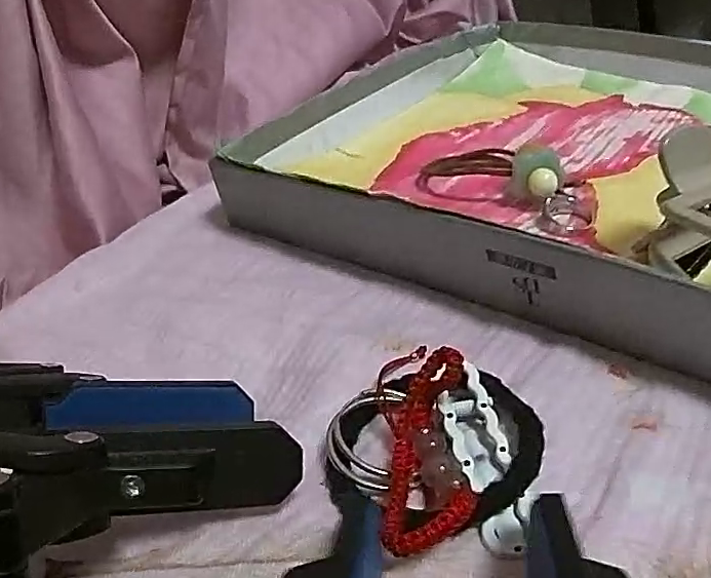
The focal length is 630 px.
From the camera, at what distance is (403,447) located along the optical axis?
0.473ft

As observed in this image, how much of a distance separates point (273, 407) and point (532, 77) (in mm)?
300

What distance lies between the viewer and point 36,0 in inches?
17.76

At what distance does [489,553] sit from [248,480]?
0.054 meters

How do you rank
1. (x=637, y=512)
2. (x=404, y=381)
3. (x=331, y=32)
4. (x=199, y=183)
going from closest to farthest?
1. (x=637, y=512)
2. (x=404, y=381)
3. (x=199, y=183)
4. (x=331, y=32)

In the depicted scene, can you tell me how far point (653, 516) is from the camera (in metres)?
0.123

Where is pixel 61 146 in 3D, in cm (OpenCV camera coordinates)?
(-24.0, -11.8, 46.4)

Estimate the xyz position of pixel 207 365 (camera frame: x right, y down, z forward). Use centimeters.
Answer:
(-4.8, 2.4, 19.9)

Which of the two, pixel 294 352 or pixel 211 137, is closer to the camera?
pixel 294 352

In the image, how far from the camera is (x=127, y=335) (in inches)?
9.04

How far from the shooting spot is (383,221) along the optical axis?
0.698ft

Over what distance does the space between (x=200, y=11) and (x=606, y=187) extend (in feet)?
1.515

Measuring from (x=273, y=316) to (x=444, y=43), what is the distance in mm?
255

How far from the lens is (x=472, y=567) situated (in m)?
0.119

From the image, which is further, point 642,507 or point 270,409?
point 270,409

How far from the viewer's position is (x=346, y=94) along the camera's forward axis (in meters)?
0.342

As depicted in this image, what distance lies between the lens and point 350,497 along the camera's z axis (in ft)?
0.463

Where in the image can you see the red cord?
[427, 470]
